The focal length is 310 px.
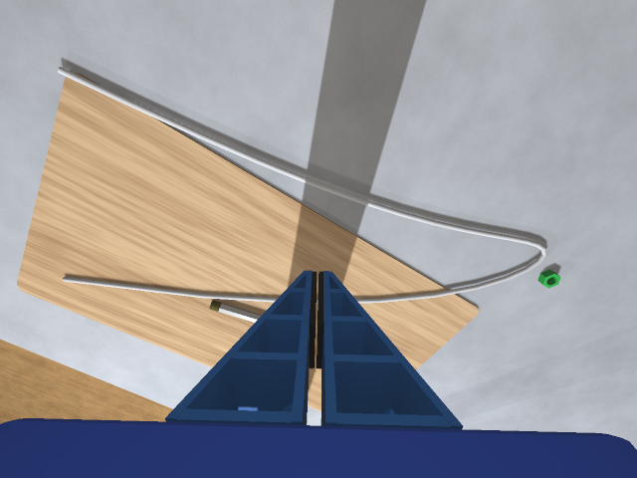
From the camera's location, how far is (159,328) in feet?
1.174

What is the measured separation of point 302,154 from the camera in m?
0.271

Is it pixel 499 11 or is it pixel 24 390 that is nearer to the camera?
pixel 499 11

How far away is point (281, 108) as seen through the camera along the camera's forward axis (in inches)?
10.01

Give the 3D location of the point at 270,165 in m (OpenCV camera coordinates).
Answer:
(-0.042, -0.063, 0.268)

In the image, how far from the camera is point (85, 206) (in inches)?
11.41

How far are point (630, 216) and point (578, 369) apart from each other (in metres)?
0.214

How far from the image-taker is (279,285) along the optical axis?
1.087ft

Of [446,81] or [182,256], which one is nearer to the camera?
[446,81]

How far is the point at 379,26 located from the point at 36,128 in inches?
11.45

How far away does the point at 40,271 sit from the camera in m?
0.322

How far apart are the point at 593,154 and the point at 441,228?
0.140 m

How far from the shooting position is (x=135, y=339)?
1.210ft

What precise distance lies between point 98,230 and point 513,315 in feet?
1.473

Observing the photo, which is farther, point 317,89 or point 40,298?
point 40,298

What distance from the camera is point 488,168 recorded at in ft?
0.911

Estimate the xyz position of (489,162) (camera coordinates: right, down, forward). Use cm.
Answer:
(15.1, -6.7, 27.5)
